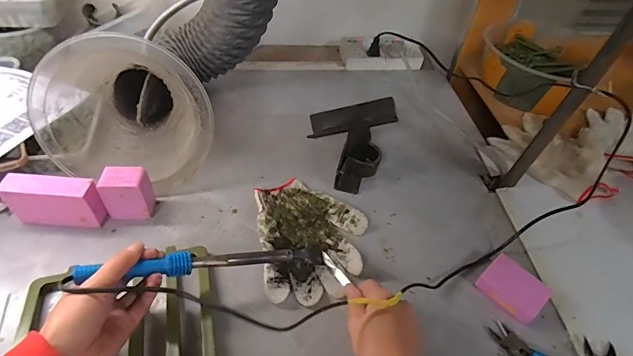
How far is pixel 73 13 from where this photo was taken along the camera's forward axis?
28.92 inches

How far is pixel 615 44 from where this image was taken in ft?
1.44

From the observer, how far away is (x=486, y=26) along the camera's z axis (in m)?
0.80

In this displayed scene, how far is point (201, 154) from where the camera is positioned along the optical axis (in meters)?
0.55

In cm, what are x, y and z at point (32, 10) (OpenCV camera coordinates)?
(-48.7, -28.7, 66.0)

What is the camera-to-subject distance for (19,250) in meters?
0.49

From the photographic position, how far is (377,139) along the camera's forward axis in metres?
0.68

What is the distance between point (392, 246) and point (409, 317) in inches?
5.63

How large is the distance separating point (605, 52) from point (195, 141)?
1.716ft

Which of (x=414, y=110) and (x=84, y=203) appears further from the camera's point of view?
(x=414, y=110)

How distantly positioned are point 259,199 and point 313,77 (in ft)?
1.17

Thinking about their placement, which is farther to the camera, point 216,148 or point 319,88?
point 319,88

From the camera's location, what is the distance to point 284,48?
0.92 meters

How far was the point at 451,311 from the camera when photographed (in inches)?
19.02

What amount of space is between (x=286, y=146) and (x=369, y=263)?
259 mm

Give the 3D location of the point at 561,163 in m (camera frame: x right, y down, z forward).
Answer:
(0.408, -0.024, 0.643)

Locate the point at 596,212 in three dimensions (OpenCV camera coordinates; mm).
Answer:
(424, 52, 584)

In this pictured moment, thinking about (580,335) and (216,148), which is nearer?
(580,335)

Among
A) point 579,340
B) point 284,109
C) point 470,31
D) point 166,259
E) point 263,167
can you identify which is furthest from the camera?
point 470,31

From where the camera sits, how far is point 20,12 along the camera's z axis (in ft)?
2.17

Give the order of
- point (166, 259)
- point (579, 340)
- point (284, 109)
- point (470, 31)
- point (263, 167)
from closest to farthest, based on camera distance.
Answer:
point (166, 259), point (579, 340), point (263, 167), point (284, 109), point (470, 31)

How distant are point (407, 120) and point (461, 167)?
130 millimetres

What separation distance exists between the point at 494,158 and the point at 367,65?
0.34m
